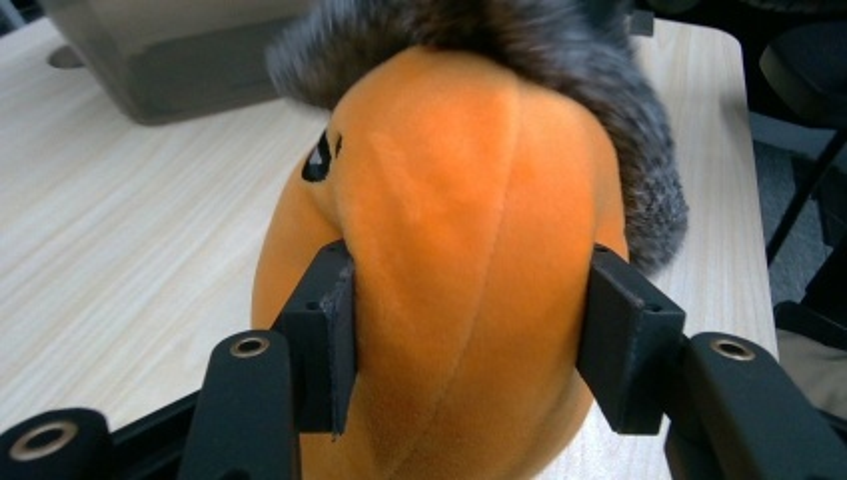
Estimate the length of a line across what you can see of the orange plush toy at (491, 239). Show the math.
Real size ~ 12.8 cm
Endpoints: (266, 239), (678, 239)
Apparent size = 678 - 266 = 412 px
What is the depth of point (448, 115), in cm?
7.9
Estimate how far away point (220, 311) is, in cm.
21.0
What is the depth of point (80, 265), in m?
0.23
